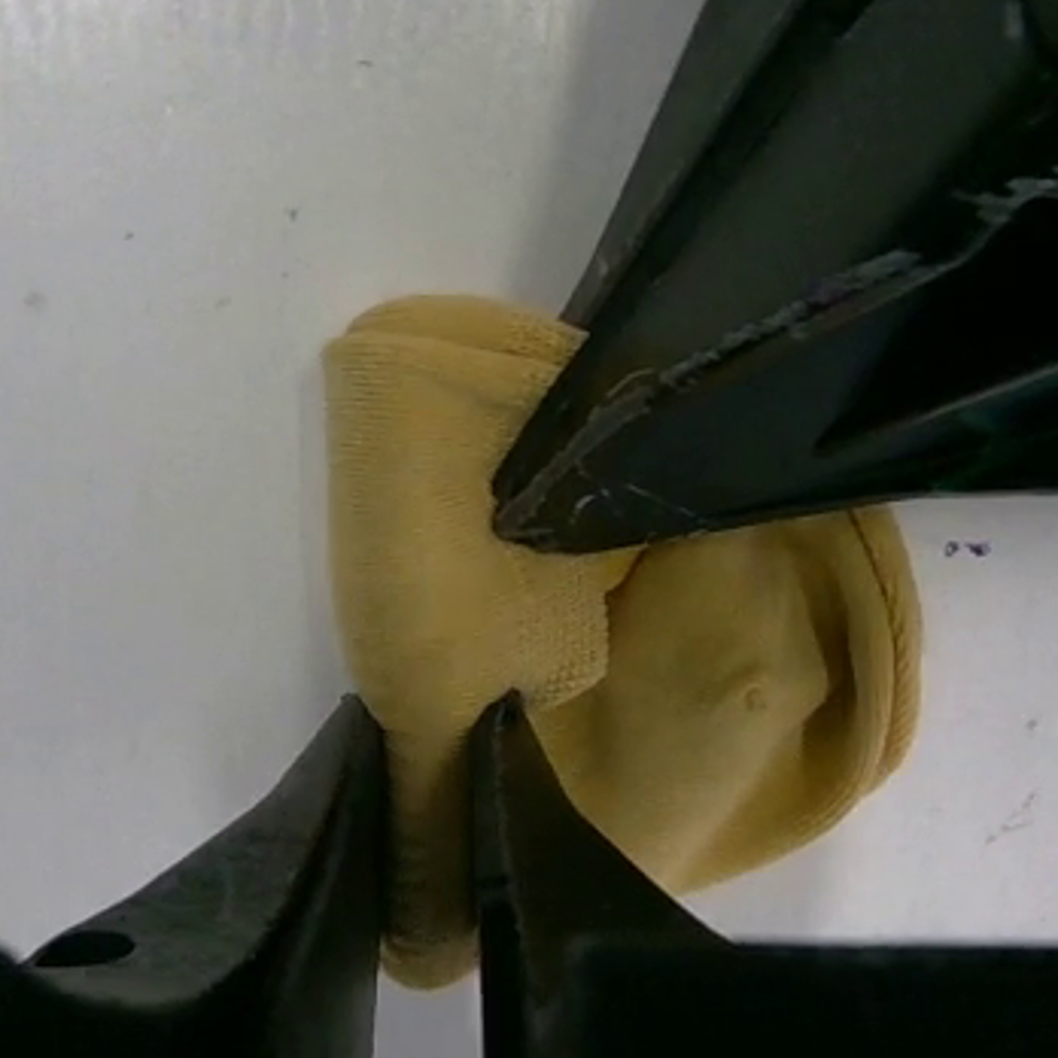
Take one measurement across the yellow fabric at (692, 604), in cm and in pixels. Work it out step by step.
Physical size ≈ 6.9 cm
Edges: (348, 652), (911, 574)
Size in the image = sqrt((911 - 348)^2 + (652 - 574)^2) = 568 px
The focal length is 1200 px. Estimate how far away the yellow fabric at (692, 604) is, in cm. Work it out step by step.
Depth = focal length * physical size / size in the image = 1200 * 6.9 / 568 = 14.6 cm
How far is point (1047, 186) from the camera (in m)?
0.07
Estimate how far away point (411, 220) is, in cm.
13.9
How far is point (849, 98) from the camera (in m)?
0.08
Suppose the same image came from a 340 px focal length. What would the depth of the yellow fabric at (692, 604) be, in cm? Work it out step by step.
Depth = focal length * physical size / size in the image = 340 * 6.9 / 568 = 4.1 cm
